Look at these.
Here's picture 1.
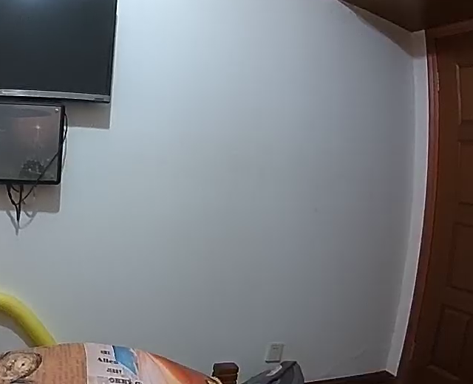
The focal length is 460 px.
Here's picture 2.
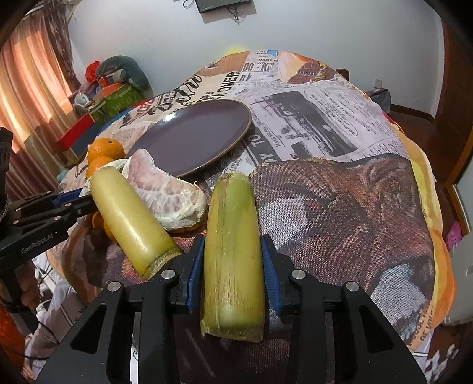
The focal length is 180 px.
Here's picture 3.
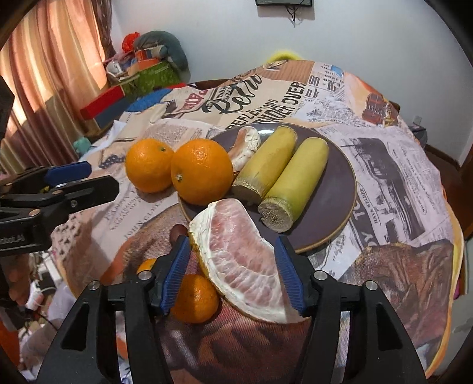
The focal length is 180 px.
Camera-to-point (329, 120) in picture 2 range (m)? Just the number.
0.22

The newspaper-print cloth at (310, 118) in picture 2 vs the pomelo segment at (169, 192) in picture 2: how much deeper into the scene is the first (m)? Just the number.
0.07

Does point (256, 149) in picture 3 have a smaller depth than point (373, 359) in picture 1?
yes

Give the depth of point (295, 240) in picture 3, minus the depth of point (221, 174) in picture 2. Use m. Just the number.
-0.04

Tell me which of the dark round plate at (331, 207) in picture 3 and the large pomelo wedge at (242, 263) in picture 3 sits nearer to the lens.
large pomelo wedge

